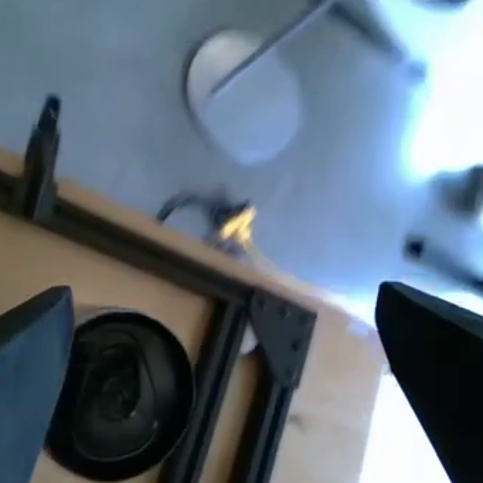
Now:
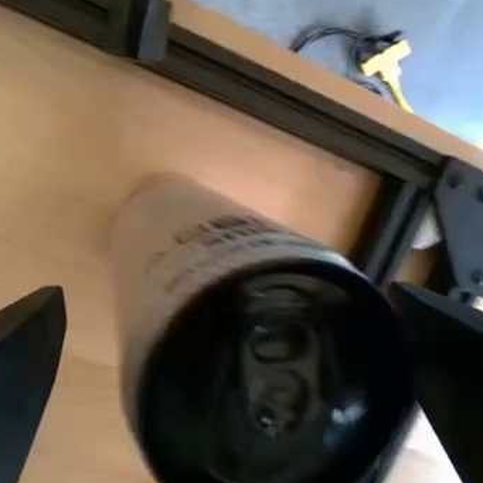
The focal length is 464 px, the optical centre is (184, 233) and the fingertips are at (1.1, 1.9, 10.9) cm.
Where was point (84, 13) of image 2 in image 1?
out of view
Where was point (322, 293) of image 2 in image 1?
[144, 336]
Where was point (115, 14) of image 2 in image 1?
[17, 190]
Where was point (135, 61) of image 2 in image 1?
[32, 221]
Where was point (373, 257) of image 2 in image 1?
[212, 360]
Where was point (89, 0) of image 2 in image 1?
out of view
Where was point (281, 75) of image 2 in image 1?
[134, 231]
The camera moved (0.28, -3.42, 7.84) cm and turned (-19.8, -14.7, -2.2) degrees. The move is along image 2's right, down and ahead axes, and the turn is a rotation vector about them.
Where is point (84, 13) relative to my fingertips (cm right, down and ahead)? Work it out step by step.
In image 1: out of view, so can't triangulate
Depth ≈ 19.8 cm
Right of the camera = (x − centre x) × depth ÷ focal length = (84 − 184) × 19.8 ÷ 464 = -4.3 cm
Down from the camera = (y − centre y) × depth ÷ focal length = (13 − 233) × 19.8 ÷ 464 = -9.4 cm
Offset = (right, down, depth) − fingertips = (-4.3, -9.4, 19.8) − (1.1, 1.9, 10.9) = (-5.4, -11.3, 8.9) cm
Between the fingers? no
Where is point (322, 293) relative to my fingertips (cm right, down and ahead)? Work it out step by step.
In image 1: (144, 336)
Lens distortion: small
Corrected for the turn = (144, 336) rotated by (19.8, 14.7, 2.2) degrees = (264, 174)
Parallax in y = 174 − 293 = -119 px
Pixels from centre = 174 − 233 = -59 px
Depth = (focal length × move down − pixels from centre × move ahead) ÷ parallax = (464 × (-3.42) − (-59) × 7.84) ÷ (-119) = (-1586.88 − (-462.56)) ÷ (-119) = -1124.32 ÷ (-119) = 9.4 cm
Right of the camera = (x − centre x) × depth ÷ focal length = (322 − 184) × 9.4 ÷ 464 = 2.8 cm
Down from the camera = (y − centre y) × depth ÷ focal length = (293 − 233) × 9.4 ÷ 464 = 1.2 cm
Offset = (right, down, depth) − fingertips = (2.8, 1.2, 9.4) − (1.1, 1.9, 10.9) = (1.7, -0.7, -1.5) cm
Between the fingers? maybe
